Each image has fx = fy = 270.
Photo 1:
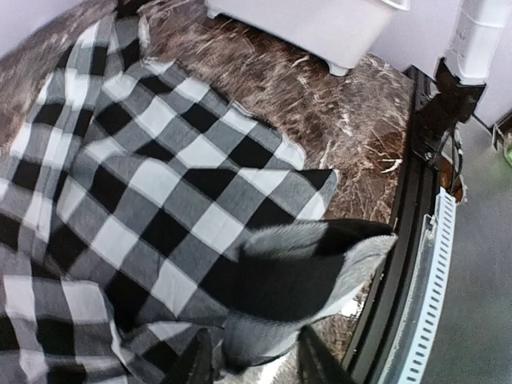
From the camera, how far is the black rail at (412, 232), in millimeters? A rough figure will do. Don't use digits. three hundred twenty-five millimetres
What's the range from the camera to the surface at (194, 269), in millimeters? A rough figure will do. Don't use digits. two hundred forty-six millimetres
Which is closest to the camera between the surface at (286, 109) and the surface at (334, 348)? the surface at (334, 348)
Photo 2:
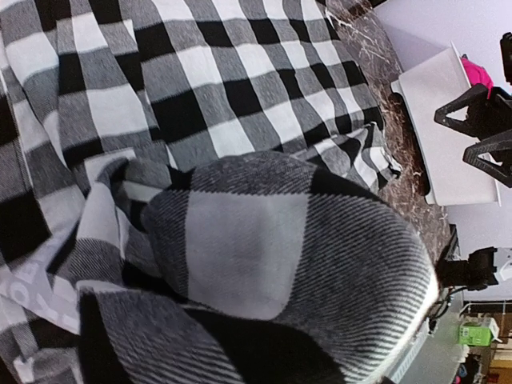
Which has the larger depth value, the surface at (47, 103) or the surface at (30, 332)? the surface at (47, 103)
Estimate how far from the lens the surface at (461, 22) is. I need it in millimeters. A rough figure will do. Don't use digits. four hundred eighty-four millimetres
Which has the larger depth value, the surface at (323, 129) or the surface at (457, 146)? the surface at (457, 146)
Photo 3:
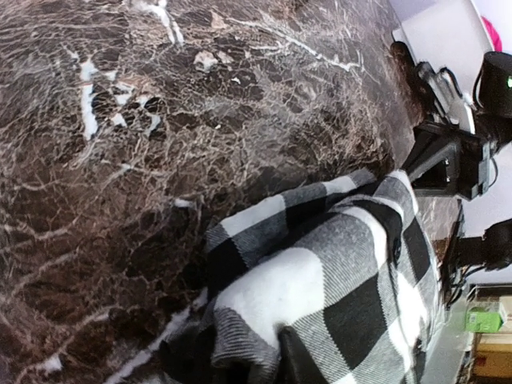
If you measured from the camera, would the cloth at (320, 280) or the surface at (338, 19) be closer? the cloth at (320, 280)
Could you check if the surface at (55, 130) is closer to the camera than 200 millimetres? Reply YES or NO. YES
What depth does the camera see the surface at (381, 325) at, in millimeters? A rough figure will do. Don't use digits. one hundred fifteen millimetres
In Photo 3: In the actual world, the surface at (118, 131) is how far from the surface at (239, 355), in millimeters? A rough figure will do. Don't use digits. one hundred millimetres
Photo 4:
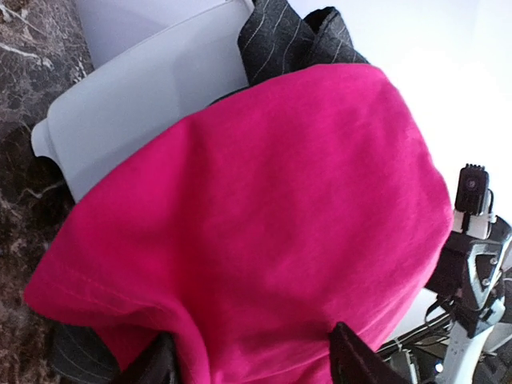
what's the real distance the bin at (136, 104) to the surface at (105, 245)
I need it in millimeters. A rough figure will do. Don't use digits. eighty-eight millimetres
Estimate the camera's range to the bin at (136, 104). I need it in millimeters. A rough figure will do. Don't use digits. one hundred forty-one millimetres
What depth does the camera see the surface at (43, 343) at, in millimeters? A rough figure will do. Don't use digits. one hundred nine millimetres
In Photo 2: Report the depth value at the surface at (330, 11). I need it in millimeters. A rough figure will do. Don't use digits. four hundred thirty-three millimetres
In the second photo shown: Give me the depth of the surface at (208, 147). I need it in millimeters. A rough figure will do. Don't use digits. two hundred thirty-one millimetres
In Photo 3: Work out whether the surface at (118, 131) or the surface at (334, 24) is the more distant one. the surface at (334, 24)
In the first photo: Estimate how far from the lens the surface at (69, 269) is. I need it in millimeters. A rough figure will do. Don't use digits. two hundred twenty-one millimetres
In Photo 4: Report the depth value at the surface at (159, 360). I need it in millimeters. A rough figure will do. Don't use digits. sixty-six millimetres
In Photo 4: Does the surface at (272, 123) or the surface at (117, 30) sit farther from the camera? the surface at (117, 30)
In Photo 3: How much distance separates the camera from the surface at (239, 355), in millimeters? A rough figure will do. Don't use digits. seventy millimetres
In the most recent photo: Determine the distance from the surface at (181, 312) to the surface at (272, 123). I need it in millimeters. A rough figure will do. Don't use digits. seventy-five millimetres
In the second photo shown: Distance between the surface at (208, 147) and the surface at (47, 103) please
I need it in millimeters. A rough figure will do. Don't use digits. one hundred thirty-six millimetres
